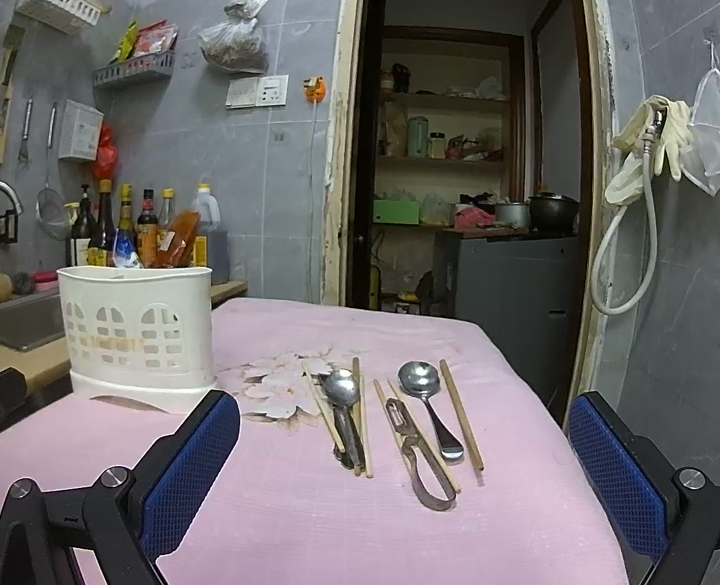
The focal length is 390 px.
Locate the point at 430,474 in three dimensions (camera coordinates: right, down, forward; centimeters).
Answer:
(4.8, 13.1, 25.7)

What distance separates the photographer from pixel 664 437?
67.2cm

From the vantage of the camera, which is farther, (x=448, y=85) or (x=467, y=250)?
(x=448, y=85)

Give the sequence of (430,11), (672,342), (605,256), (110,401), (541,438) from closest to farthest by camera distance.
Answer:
(541,438)
(110,401)
(672,342)
(605,256)
(430,11)

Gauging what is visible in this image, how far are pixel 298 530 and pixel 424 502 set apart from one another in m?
0.08

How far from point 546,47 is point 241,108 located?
5.288 feet

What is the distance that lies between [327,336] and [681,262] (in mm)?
788

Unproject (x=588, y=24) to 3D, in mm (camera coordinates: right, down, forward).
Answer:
(645, -786, 803)

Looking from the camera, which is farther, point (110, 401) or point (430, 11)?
point (430, 11)

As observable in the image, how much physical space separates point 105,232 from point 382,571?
0.97 m

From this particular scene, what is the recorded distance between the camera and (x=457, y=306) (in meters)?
1.31

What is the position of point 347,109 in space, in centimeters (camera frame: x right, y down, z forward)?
(-3.9, -46.8, 93.4)

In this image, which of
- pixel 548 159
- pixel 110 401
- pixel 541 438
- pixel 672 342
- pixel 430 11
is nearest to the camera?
pixel 541 438

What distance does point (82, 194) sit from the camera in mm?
919

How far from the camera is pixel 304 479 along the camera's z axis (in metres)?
0.25

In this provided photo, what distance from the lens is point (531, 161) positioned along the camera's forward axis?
6.272ft

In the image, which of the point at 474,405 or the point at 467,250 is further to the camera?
the point at 467,250

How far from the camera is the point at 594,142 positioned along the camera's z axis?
87.7 centimetres

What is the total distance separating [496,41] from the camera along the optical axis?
1.86 metres

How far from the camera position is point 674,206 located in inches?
27.18

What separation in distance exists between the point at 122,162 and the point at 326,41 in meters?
0.70

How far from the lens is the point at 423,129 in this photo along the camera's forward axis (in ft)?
6.91

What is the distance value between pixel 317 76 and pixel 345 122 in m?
0.15
